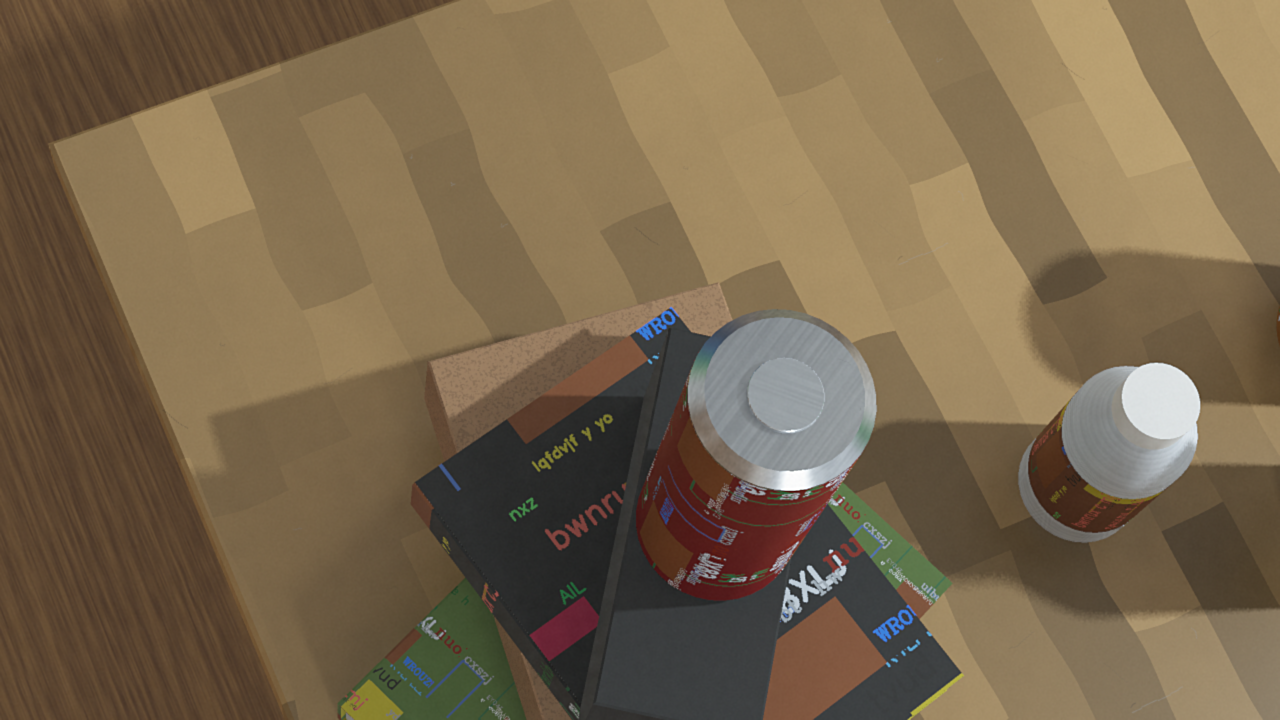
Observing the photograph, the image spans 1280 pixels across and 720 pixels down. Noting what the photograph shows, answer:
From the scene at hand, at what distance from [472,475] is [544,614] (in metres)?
0.06

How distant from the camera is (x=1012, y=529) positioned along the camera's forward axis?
0.97 metres

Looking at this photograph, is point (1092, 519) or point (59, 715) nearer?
point (1092, 519)

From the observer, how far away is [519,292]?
980mm

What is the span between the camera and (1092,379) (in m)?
0.91

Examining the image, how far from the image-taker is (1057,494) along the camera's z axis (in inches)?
36.99

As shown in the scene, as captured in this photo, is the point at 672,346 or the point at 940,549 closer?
the point at 672,346

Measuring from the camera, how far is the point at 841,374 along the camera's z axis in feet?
2.14

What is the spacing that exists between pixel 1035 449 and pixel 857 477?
73 mm

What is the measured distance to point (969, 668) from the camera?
0.95 metres

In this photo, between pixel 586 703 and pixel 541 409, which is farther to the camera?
pixel 541 409

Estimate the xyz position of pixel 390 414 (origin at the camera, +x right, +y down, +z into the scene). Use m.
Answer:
(-0.101, 0.022, 0.955)

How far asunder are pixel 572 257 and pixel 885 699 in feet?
0.82

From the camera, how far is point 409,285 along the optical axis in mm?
975

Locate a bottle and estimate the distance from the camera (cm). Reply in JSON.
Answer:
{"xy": [1110, 451], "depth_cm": 89.4}

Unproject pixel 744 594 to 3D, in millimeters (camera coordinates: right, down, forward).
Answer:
(34, 75, 758)

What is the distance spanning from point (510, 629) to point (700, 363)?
22.7 cm

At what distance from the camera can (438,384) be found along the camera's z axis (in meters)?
0.89
